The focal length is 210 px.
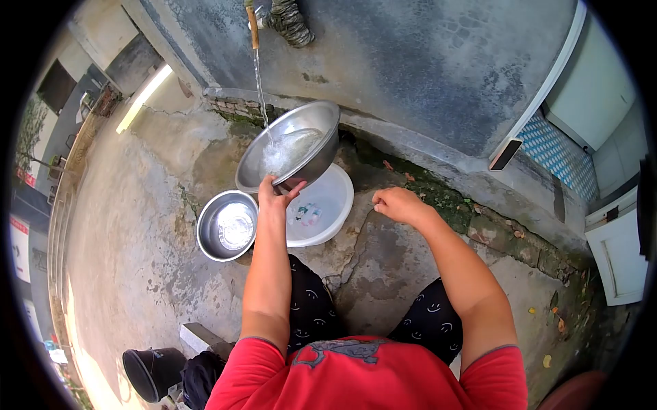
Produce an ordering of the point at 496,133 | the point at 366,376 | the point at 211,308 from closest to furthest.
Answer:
1. the point at 366,376
2. the point at 496,133
3. the point at 211,308

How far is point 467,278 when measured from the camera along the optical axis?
0.283 m

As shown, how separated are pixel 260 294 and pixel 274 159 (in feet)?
1.674

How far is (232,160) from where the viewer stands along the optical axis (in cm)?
115.6

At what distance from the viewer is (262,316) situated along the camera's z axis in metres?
0.318

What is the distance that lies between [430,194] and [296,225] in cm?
62.2

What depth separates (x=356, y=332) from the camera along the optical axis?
0.735 m

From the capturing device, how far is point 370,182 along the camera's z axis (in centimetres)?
92.9

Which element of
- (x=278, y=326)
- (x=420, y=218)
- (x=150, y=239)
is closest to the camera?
(x=278, y=326)

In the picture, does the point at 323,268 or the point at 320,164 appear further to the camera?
the point at 323,268

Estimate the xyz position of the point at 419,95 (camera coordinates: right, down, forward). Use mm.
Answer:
(276, -358, 572)

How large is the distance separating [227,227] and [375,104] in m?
0.908

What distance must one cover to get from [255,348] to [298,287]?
0.192 m

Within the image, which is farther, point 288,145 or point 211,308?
point 211,308

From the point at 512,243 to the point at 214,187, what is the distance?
63.65 inches

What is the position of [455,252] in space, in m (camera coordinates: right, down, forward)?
(0.207, 0.078, 0.311)

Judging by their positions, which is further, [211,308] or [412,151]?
[211,308]

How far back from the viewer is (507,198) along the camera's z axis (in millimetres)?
652

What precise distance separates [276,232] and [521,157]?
0.976 m

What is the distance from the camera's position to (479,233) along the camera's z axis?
2.474 ft

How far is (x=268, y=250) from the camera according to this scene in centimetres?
38.3

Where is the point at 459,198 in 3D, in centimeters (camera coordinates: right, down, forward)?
(55.2, -3.5, 81.4)

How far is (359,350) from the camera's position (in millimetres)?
279
